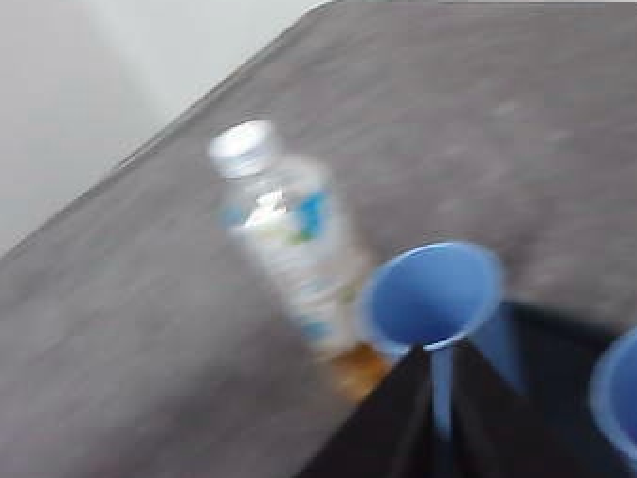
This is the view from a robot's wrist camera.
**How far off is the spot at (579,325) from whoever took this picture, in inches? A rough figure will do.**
22 inches

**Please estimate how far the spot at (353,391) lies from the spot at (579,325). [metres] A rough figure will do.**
0.16 metres

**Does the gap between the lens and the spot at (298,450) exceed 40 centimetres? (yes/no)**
Yes

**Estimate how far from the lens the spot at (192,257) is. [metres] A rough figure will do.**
0.80 metres

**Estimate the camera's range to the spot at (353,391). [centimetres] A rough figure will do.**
59 centimetres

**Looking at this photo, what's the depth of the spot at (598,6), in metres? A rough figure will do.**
0.84 metres

